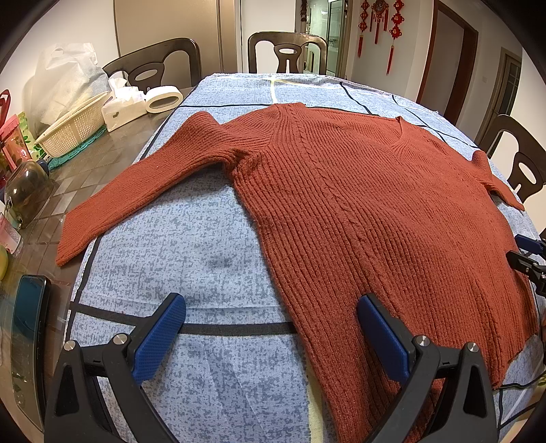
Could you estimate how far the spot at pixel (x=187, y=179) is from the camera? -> Approx. 16.7 centimeters.
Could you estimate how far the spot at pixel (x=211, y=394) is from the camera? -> Approx. 7.9 centimeters.
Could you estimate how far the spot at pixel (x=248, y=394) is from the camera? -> Approx. 8.1 centimeters.
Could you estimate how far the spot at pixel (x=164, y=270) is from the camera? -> Approx. 11.9 centimeters.
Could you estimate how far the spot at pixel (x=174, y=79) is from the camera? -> Approx. 55.5 centimeters.
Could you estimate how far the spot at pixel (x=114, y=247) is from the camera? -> Approx. 12.8 centimeters.
